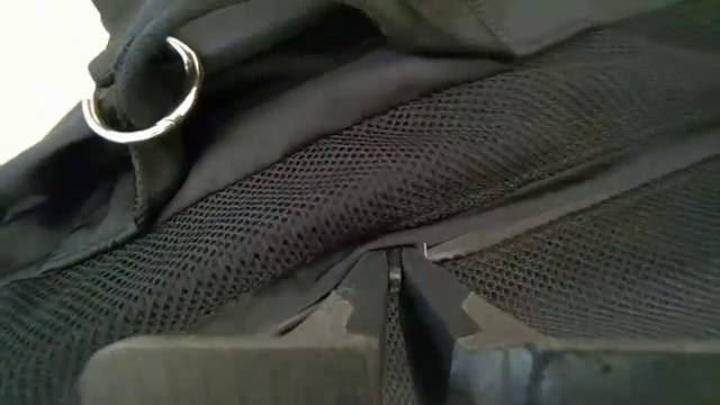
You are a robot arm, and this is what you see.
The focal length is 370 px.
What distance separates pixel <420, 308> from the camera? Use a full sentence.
The distance between the camera and pixel <420, 308> comes out to 78 millimeters.
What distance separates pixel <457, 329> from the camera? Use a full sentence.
The distance between the camera and pixel <457, 329> comes out to 61 millimeters.
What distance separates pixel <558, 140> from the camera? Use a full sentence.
The distance between the camera and pixel <558, 140> comes out to 115 millimeters.
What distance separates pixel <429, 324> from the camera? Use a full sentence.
The distance between the camera and pixel <429, 324> comes out to 72 millimeters.
